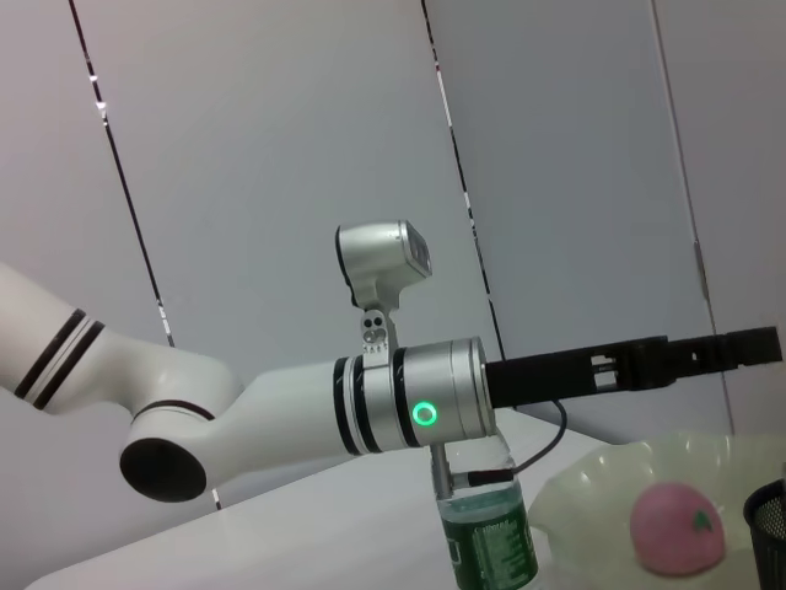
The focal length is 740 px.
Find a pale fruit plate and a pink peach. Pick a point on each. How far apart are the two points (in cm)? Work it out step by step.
Pale fruit plate: pixel (614, 472), depth ~ 60.7 cm
Pink peach: pixel (674, 527), depth ~ 51.6 cm
Difference in the image plane ~ 2.2 cm
Depth difference = 60.7 - 51.6 = 9.1 cm
Distance = sqrt(difference in the image plane**2 + depth difference**2) = sqrt(2.2**2 + 9.1**2) = 9.4 cm
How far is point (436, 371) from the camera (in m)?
0.427
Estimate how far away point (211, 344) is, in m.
0.864
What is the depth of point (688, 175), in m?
0.589
